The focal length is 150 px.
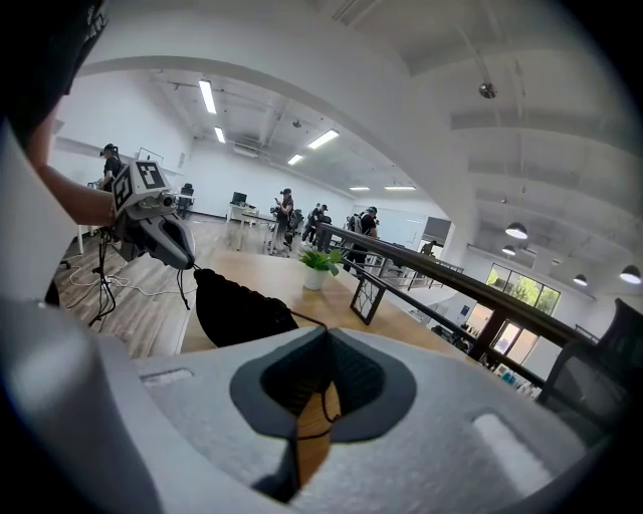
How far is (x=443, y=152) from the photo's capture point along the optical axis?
202.5 cm

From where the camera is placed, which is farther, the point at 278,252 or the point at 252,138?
the point at 252,138

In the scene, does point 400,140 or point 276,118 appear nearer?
point 400,140

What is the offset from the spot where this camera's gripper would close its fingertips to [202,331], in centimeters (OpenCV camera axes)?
(-26.5, 12.4, 15.2)

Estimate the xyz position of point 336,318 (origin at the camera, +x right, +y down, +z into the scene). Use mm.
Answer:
(36, 222, 478)

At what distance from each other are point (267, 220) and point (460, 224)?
18.240 ft

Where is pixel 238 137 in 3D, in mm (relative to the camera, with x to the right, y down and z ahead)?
(-3063, -4073, 4160)

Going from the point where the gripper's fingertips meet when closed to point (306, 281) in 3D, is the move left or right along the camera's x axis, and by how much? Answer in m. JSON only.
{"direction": "left", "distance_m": 0.071}

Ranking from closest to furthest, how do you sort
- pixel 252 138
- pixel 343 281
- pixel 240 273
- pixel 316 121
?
pixel 240 273 → pixel 343 281 → pixel 316 121 → pixel 252 138

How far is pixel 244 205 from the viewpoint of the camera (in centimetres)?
506.7

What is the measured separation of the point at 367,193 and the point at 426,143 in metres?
4.162

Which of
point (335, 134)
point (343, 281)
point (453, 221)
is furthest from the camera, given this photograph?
point (453, 221)

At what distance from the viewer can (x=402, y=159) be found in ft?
5.923

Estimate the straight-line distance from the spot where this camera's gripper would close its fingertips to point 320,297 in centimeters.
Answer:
50.4

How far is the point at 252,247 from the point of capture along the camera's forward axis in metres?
3.363

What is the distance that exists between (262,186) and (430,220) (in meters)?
6.223

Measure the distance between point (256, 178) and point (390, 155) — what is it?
5090 mm

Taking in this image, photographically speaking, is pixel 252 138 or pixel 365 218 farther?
pixel 252 138

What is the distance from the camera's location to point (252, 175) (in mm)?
5086

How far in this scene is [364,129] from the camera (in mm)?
1415

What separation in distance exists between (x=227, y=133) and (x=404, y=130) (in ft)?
18.119

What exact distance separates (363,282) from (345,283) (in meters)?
0.283

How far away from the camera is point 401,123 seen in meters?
1.553

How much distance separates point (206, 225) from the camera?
3842mm

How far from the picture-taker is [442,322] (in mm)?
585

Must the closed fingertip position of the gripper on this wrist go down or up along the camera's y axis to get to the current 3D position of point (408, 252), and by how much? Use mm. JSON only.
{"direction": "up", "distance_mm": 50}

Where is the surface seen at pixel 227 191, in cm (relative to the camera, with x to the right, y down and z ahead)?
(-366.5, -228.5, 489.3)
